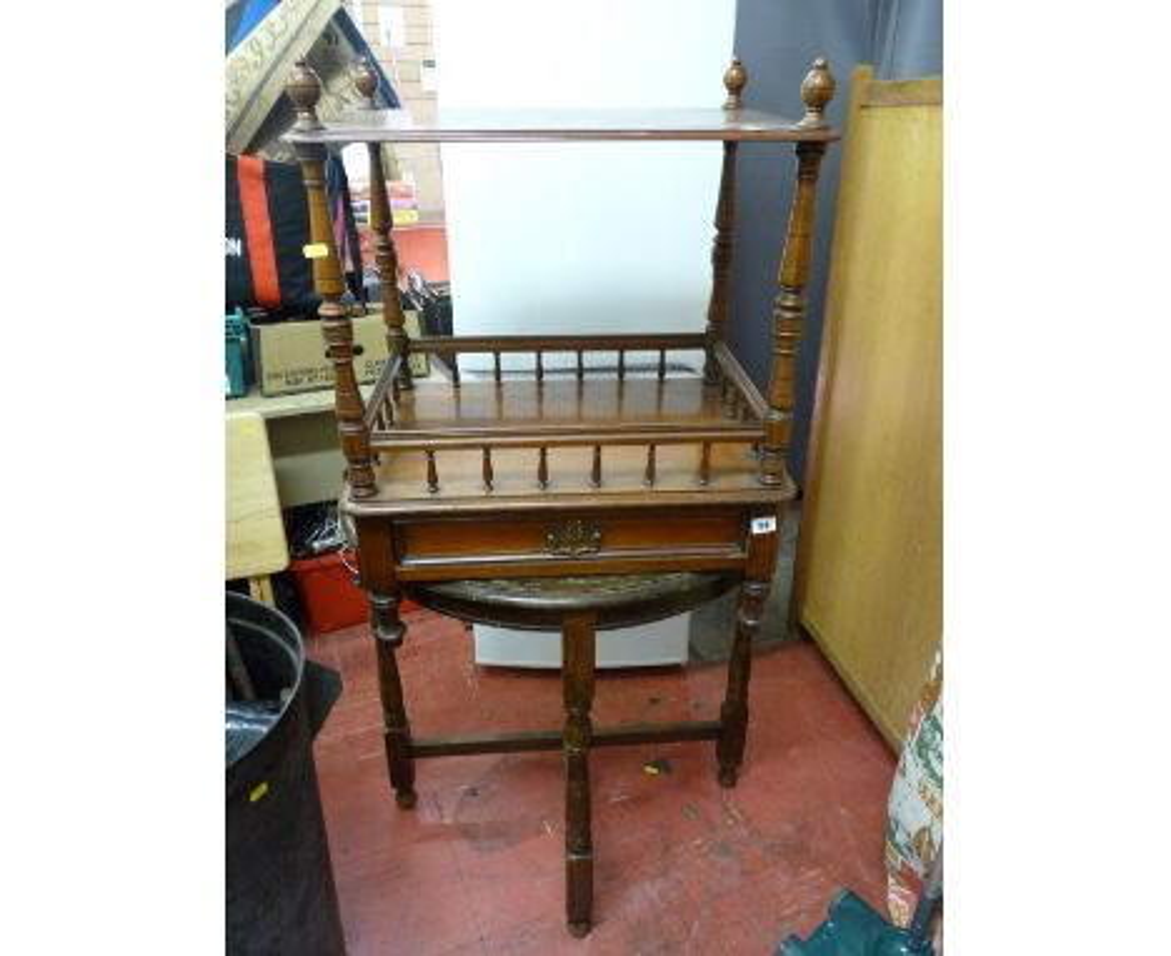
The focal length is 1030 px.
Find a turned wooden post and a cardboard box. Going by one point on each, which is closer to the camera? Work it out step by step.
Turned wooden post: pixel (331, 289), depth ≈ 121.2 cm
Cardboard box: pixel (309, 354), depth ≈ 201.0 cm
Depths: 121.2 < 201.0
Closer to the camera: turned wooden post
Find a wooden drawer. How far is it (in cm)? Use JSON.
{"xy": [571, 536], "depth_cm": 137.4}
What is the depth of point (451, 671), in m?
2.14
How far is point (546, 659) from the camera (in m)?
2.09
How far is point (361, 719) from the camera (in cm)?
199.5
